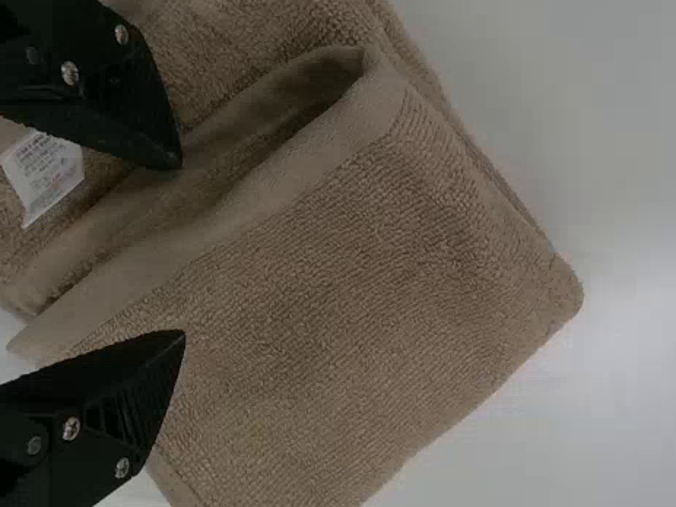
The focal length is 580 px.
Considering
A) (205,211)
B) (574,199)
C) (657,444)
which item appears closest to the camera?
(205,211)

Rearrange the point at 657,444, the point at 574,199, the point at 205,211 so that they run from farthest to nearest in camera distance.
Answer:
the point at 657,444 > the point at 574,199 > the point at 205,211

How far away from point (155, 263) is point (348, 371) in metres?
0.089

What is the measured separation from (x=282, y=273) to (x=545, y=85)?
144 millimetres

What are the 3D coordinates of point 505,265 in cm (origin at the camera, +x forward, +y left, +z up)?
(23.4, -6.9, -0.5)

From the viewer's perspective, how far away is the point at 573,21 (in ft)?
0.805

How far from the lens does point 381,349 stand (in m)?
0.243

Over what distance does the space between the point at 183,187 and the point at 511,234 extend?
0.132 meters

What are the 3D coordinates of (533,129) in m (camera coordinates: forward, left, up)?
(0.256, -0.089, 0.057)

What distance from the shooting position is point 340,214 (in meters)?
0.223

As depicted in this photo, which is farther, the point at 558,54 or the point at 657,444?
the point at 657,444

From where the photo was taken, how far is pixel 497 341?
245 mm

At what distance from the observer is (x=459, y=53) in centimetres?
24.0

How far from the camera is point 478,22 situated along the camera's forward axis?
0.238 m

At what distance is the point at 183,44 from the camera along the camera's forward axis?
0.214m

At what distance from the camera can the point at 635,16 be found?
0.250 m

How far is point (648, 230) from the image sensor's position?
283 millimetres

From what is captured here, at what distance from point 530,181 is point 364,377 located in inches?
4.67

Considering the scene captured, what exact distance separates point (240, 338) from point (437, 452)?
128 mm

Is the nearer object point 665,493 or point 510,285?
point 510,285

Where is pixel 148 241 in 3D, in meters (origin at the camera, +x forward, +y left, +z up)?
(0.226, 0.072, 0.005)

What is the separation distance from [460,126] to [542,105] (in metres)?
0.042

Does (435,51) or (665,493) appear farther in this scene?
(665,493)
